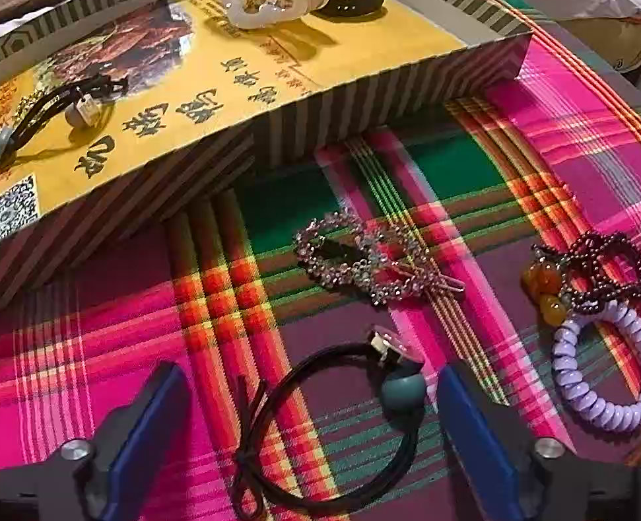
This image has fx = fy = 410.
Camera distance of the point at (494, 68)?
19.1 cm
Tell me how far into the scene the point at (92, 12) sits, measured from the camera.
23.5 cm
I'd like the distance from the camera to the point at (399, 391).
11.0 cm
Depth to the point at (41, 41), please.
22.4 cm
